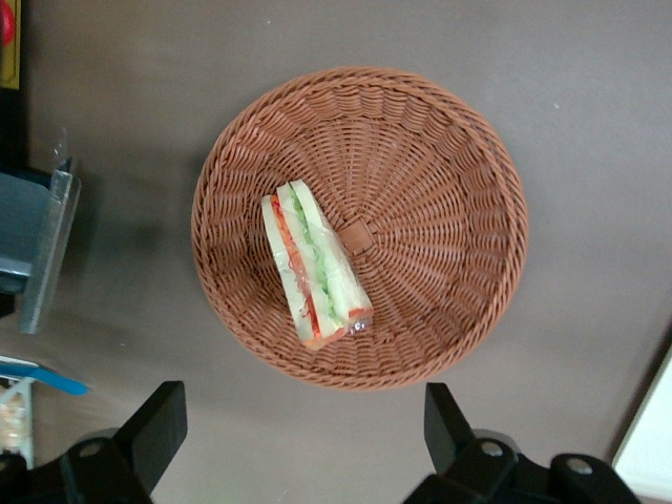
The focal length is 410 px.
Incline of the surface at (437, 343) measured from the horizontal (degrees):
63
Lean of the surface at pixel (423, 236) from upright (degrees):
83
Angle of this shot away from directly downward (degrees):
17
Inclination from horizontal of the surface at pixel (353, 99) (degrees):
61
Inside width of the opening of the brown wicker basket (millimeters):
273
